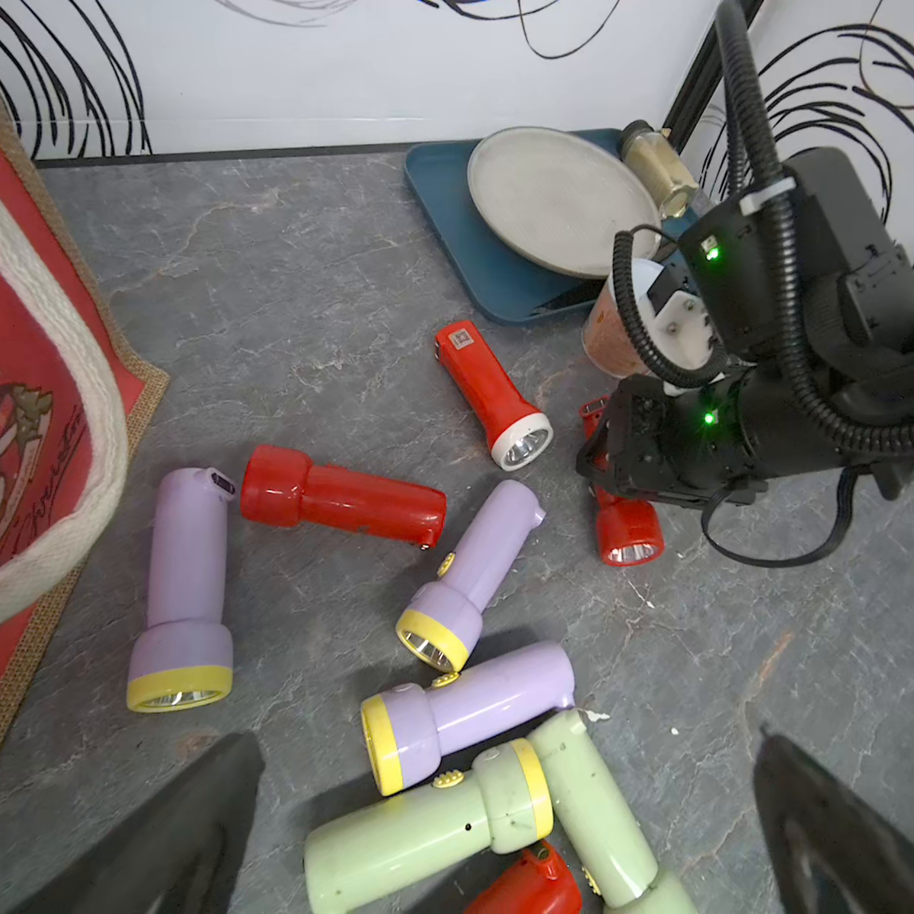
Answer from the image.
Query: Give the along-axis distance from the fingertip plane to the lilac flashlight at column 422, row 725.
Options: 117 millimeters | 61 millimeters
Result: 117 millimeters
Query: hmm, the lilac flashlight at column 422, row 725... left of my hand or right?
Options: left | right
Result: left
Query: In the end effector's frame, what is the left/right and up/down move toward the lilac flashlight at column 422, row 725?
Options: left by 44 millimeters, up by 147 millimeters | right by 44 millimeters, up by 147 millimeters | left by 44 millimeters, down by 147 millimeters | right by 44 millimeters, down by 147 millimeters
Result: left by 44 millimeters, down by 147 millimeters
